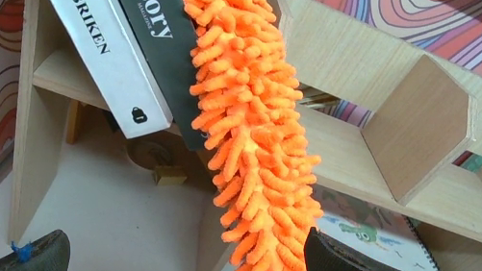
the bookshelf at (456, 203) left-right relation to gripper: Right.
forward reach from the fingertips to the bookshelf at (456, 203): 18.4 cm.
